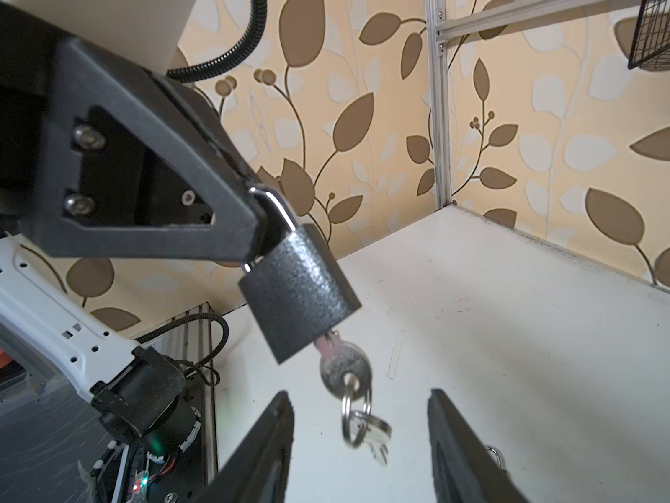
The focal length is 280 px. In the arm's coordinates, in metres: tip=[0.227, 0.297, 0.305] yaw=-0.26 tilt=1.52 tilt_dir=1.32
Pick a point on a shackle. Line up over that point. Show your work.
Shackle: pixel (279, 209)
Where the gripper would land: (357, 405)
Offset right in the picture: about -0.015 m
Offset up in the picture: about 0.025 m
Picture right, in the arm's axes = (cos(yaw), sin(yaw)) = (cos(-0.26), sin(-0.26)) = (0.966, -0.257)
Picture up, in the arm's axes = (-sin(yaw), cos(yaw)) = (0.257, 0.966)
Move = offset right * picture right + offset up * picture up = -0.015 * (0.966, -0.257) + 0.025 * (0.257, 0.966) = (-0.008, 0.028) m
Target = tip + move = (0.227, 0.297) + (-0.008, 0.028) = (0.219, 0.325) m
Distance to move = sqrt((-0.008)^2 + 0.028^2) = 0.029 m
Lined up before moving (within 0.02 m)? 0.029 >= 0.02, so no
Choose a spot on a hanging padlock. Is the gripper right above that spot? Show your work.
Hanging padlock: pixel (296, 295)
Where the gripper would land: (357, 405)
Offset right in the picture: about -0.011 m
Offset up in the picture: about 0.007 m
Picture right, in the arm's axes = (cos(yaw), sin(yaw)) = (cos(-0.26), sin(-0.26)) = (0.966, -0.257)
Picture up, in the arm's axes = (-sin(yaw), cos(yaw)) = (0.257, 0.966)
Move = offset right * picture right + offset up * picture up = -0.011 * (0.966, -0.257) + 0.007 * (0.257, 0.966) = (-0.009, 0.010) m
Target = tip + move = (0.227, 0.297) + (-0.009, 0.010) = (0.218, 0.307) m
Distance to move = sqrt((-0.009)^2 + 0.010^2) = 0.013 m
Lined up (within 0.02 m)? 0.013 < 0.02, so yes
